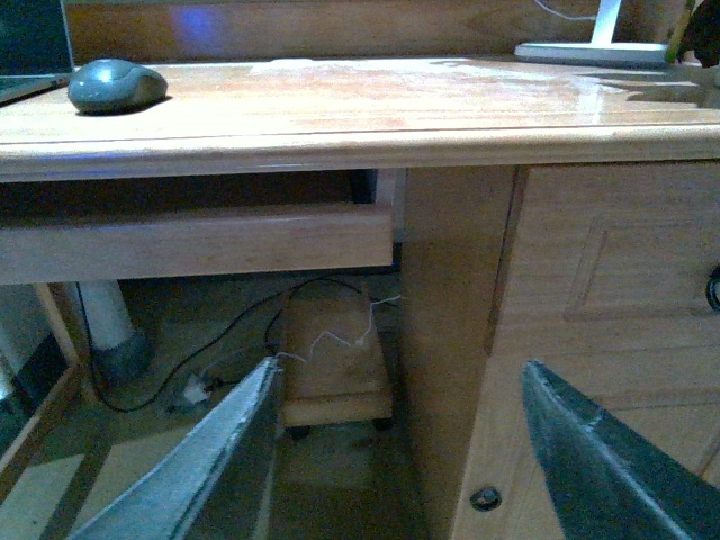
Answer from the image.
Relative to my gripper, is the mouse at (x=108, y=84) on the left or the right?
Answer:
left
